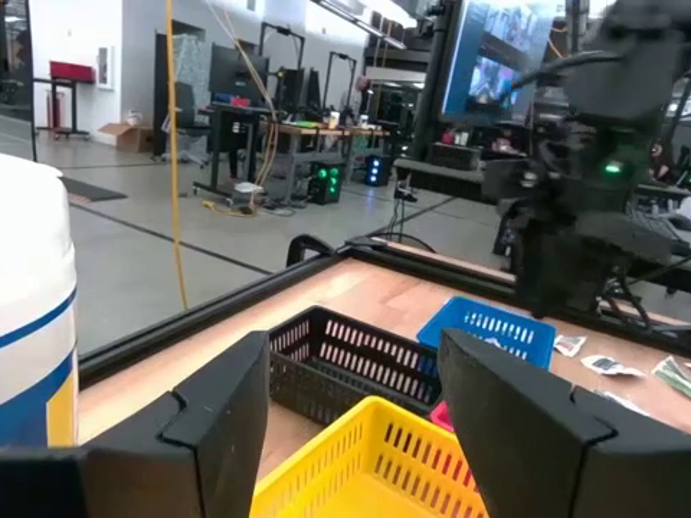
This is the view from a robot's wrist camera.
Which side should I shove the black frame rail @ (203, 311) from, left or right, so it slides out of the frame across the more distant side edge? left
Should the camera swing right or left to carry the black frame rail @ (203, 311) away from the centre of the view? right
